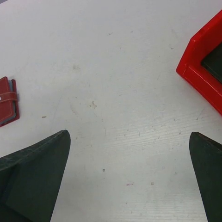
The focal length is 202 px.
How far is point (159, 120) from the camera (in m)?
0.352
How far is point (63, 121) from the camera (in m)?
0.423
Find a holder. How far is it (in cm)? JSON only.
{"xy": [3, 102], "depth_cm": 46.7}
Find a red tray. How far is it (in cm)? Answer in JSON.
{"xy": [209, 90], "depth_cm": 29.2}
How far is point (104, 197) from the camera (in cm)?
36.3
